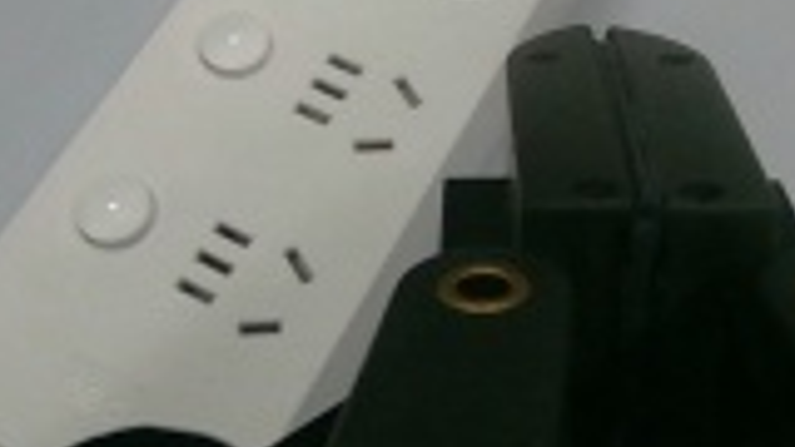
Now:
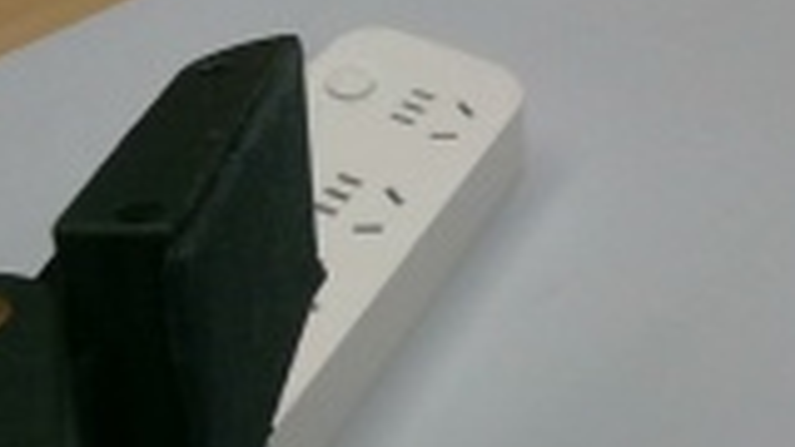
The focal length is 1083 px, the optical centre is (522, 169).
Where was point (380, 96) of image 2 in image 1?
out of view
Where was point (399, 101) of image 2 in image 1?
out of view
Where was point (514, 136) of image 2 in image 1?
out of view
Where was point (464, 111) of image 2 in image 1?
out of view
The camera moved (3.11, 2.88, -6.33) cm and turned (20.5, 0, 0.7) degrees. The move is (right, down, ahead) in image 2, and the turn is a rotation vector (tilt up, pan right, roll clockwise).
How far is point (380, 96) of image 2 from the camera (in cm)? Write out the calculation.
Match in image 1: out of view, so can't triangulate
Depth by eye ≈ 33.1 cm
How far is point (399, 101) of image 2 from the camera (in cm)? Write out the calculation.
Match in image 1: out of view, so can't triangulate
Depth by eye ≈ 32.9 cm
